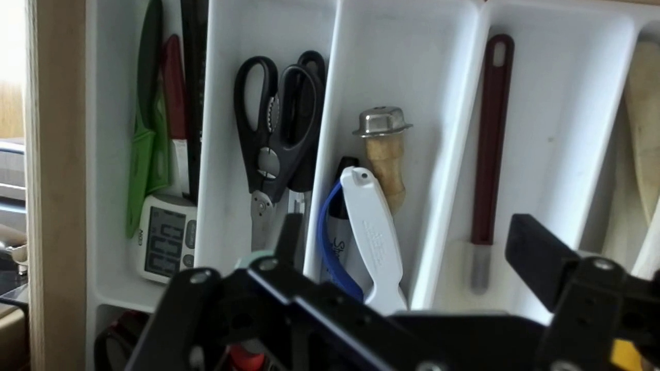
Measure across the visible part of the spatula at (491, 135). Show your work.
Actual span ~ 20.9 cm
Opposite edges: (479, 293), (500, 34)
Apparent span = sqrt((500 - 479)**2 + (293 - 34)**2) = 260 px
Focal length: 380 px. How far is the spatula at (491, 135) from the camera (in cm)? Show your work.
Depth = focal length * actual span / apparent span = 380 * 20.9 / 260 = 30.5 cm
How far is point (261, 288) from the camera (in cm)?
10.7
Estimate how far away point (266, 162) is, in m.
0.317
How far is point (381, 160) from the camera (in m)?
0.285
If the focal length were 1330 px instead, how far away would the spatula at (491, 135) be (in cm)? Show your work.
Depth = focal length * actual span / apparent span = 1330 * 20.9 / 260 = 106.9 cm
